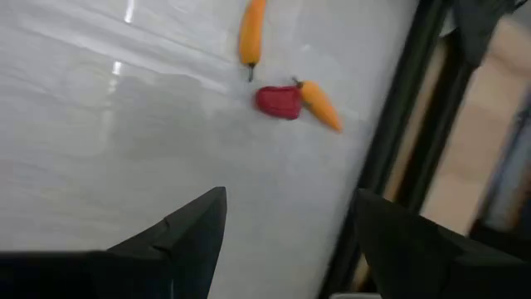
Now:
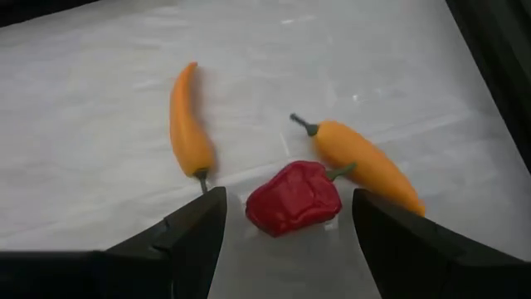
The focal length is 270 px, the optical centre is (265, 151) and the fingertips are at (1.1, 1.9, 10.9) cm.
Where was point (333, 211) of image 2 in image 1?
[295, 117]
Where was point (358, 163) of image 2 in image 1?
[314, 104]
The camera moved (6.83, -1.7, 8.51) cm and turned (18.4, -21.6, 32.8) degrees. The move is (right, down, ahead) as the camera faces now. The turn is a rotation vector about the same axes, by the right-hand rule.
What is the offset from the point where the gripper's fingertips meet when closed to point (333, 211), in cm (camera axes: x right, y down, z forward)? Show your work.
Same point in image 1: (295, 117)
Lens distortion: small
With the camera's turn undone = (295, 117) rotated by (-18.4, 21.6, -32.8) degrees = (402, 158)
Shift in x = 402 − 333 = 69 px
Pixels from centre = 402 − 265 = 137 px
Depth = (focal length × move right − pixels from centre × move ahead) / shift = (270 × 6.83 − 137 × 8.51) / 69 = (1844.1 − 1165.87) / 69 = 678.23 / 69 = 9.8 cm
Right of the camera = (x − centre x) × depth / focal length = (333 − 265) × 9.8 / 270 = 2.5 cm
Down from the camera = (y − centre y) × depth / focal length = (211 − 151) × 9.8 / 270 = 2.2 cm
Offset = (right, down, depth) − fingertips = (2.5, 2.2, 9.8) − (1.1, 1.9, 10.9) = (1.4, 0.3, -1.1) cm
Between the fingers? yes
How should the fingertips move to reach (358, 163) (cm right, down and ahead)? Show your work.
Same point in image 1: (314, 104)
Lens distortion: small
With the camera's turn undone = (314, 104) rotated by (-18.4, 21.6, -32.8) degrees = (411, 135)
Shift in x = 411 − 358 = 53 px
Pixels from centre = 411 − 265 = 146 px
Depth = (focal length × move right − pixels from centre × move ahead) / shift = (270 × 6.83 − 146 × 8.51) / 53 = (1844.1 − 1242.46) / 53 = 601.64 / 53 = 11.4 cm
Right of the camera = (x − centre x) × depth / focal length = (358 − 265) × 11.4 / 270 = 3.9 cm
Down from the camera = (y − centre y) × depth / focal length = (163 − 151) × 11.4 / 270 = 0.5 cm
Offset = (right, down, depth) − fingertips = (3.9, 0.5, 11.4) − (1.1, 1.9, 10.9) = (2.8, -1.4, 0.5) cm
Between the fingers? maybe
